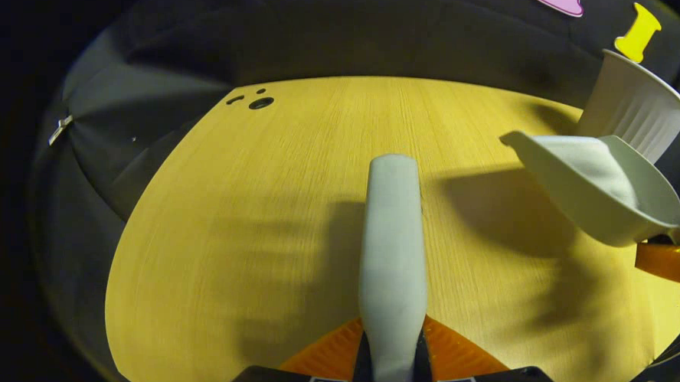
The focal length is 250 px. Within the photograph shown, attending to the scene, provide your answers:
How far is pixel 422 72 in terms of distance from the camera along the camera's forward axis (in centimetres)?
49.0

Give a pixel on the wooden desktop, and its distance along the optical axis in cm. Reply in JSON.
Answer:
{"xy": [245, 233], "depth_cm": 25.2}

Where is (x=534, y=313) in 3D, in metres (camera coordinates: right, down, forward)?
(0.175, 0.131, 0.147)

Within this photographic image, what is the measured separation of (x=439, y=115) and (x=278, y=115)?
290mm

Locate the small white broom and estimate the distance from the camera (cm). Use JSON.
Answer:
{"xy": [392, 249], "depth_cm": 11.7}

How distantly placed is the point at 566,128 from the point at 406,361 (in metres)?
0.606

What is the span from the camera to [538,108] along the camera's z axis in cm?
41.8

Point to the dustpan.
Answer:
(597, 188)

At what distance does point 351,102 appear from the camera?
0.437 metres

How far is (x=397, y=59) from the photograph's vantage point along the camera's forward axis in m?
0.471

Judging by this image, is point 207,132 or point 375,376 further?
point 207,132

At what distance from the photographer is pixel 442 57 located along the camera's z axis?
0.441m

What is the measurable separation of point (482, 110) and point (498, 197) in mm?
260

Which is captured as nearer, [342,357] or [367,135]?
[342,357]

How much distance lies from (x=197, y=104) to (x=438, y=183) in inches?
25.14

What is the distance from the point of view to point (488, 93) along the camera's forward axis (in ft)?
1.516

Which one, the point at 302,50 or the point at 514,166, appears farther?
the point at 302,50

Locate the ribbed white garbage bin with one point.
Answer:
[635, 111]

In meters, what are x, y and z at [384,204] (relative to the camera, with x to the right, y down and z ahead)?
(0.025, 0.009, 0.136)

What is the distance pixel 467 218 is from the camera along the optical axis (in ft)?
0.771

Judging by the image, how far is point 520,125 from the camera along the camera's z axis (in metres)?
0.360
